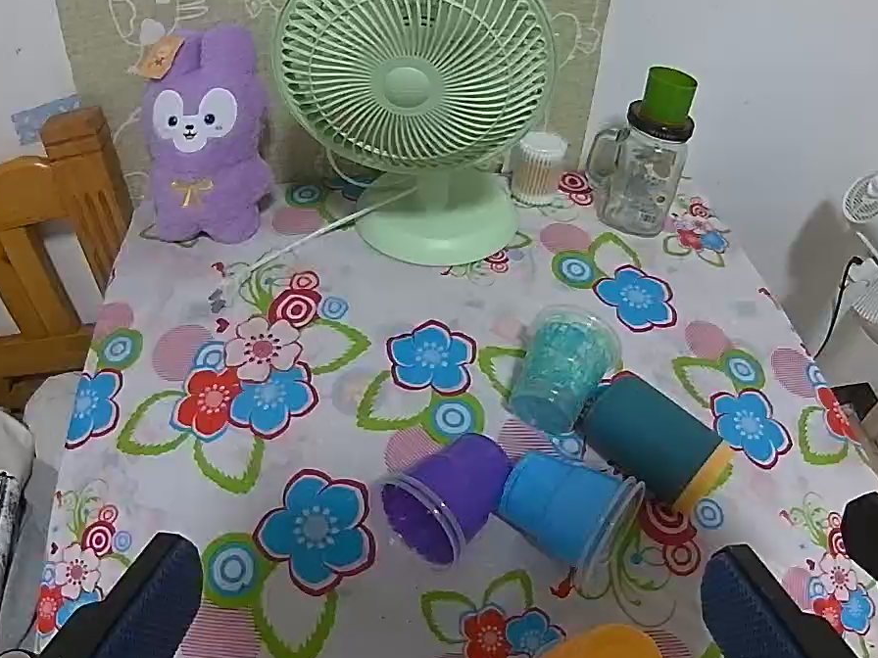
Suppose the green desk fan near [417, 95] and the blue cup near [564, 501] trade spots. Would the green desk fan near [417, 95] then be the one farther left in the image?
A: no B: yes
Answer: A
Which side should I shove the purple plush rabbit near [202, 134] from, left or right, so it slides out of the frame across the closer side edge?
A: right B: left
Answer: A
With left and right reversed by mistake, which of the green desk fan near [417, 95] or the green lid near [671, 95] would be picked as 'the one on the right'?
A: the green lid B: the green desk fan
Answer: B
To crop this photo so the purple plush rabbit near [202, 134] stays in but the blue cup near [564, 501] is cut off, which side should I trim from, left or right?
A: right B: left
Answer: A
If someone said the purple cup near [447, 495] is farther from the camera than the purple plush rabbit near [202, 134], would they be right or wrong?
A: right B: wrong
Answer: B
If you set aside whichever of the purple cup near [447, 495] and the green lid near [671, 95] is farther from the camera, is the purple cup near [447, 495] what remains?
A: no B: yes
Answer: B
